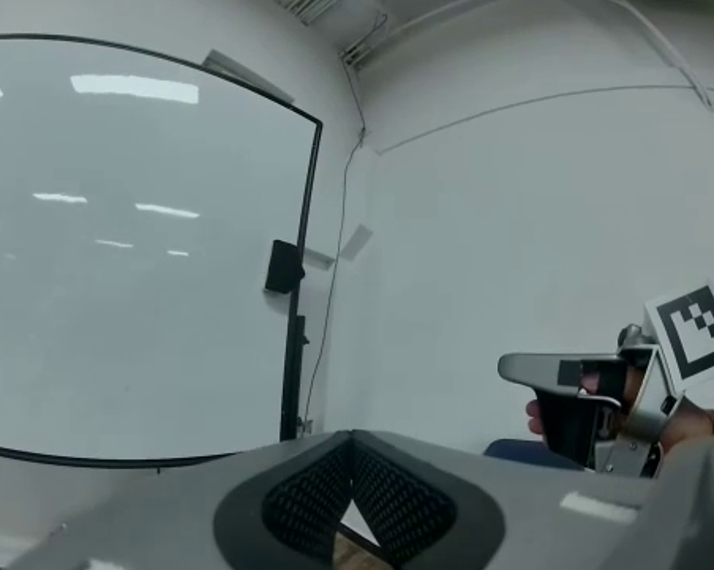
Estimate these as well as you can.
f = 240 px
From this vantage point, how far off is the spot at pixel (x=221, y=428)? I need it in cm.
38.9 cm

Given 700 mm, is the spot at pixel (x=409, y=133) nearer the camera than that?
No

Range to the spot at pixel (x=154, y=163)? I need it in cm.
36.7 cm

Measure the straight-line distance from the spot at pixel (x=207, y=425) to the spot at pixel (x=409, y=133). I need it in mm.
1502 mm

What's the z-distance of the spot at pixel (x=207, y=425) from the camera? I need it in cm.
37.2 cm

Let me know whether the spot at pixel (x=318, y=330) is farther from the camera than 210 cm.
No

